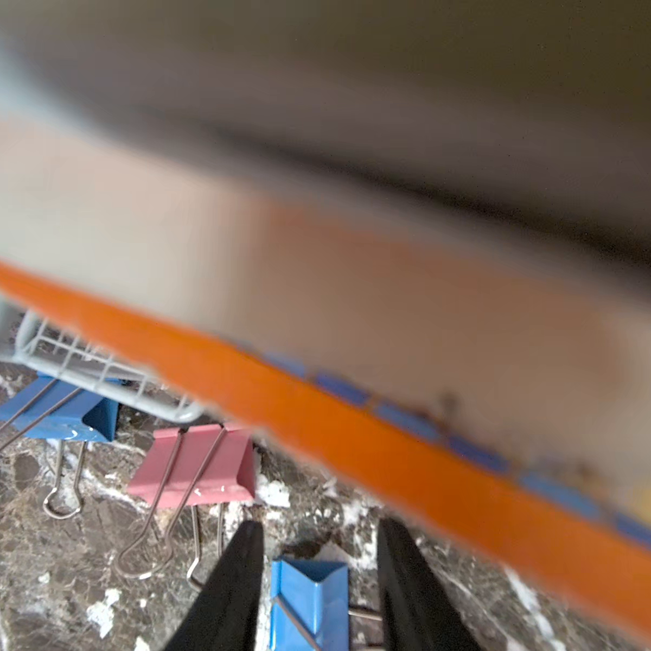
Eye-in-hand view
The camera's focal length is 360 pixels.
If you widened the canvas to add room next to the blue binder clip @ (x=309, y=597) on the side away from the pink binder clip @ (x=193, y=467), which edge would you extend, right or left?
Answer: right
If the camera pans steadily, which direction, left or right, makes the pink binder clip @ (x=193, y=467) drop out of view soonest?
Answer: right
